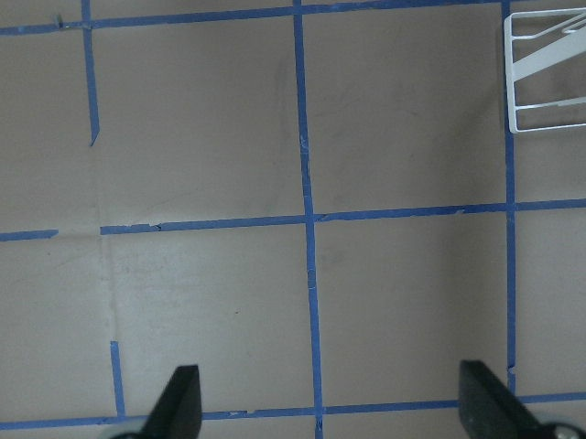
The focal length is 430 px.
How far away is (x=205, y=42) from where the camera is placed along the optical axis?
1.604 feet

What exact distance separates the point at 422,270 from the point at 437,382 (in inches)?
5.61

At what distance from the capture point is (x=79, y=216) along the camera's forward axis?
509 mm

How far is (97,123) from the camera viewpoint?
1.637 ft

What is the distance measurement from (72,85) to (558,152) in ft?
1.875

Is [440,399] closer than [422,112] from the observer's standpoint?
No

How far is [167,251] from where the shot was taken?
51.2cm

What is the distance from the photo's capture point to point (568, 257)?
0.508 meters

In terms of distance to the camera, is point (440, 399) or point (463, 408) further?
point (440, 399)

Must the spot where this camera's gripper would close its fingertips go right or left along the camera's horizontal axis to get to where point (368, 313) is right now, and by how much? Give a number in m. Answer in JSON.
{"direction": "right", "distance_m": 0.077}

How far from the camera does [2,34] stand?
490 mm

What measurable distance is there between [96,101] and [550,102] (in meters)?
0.527

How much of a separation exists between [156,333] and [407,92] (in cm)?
41.6

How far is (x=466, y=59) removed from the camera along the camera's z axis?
1.600ft

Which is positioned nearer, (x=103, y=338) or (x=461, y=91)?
(x=461, y=91)

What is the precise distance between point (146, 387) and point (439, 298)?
37.6cm

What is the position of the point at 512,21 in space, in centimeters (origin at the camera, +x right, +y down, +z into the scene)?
(24.7, -22.5, 48.1)

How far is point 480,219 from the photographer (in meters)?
0.505

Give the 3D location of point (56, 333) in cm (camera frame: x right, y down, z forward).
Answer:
(-29.4, 14.0, 52.3)

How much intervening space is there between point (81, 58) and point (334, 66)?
0.963 ft

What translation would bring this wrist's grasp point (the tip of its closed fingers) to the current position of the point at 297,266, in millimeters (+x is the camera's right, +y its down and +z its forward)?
(-9, -1, 352)

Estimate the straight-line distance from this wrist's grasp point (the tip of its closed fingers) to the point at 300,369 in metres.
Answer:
0.385

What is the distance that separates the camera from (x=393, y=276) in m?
0.512

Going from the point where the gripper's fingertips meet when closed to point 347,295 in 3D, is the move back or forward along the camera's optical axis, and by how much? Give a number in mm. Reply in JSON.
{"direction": "forward", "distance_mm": 355}

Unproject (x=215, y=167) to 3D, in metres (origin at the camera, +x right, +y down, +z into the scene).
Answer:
(-0.093, -0.061, 0.502)
